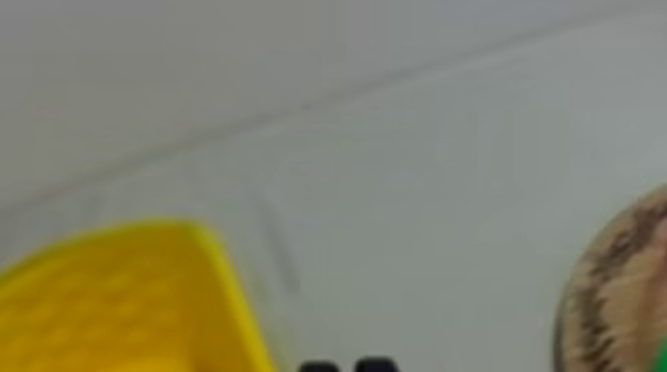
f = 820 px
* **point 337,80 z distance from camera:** 75.7 centimetres
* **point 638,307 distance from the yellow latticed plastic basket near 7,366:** 42.1 centimetres
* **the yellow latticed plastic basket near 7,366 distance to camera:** 48.7 centimetres
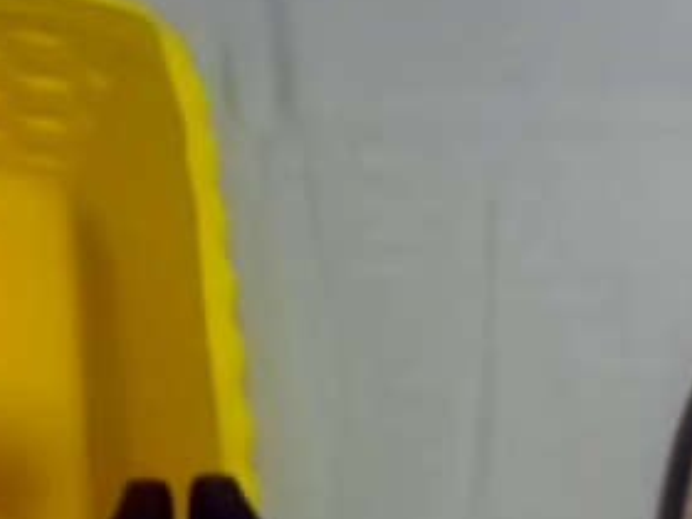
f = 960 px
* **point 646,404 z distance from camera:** 36.6 centimetres
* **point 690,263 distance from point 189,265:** 24.1 centimetres
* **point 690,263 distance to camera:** 39.2 centimetres
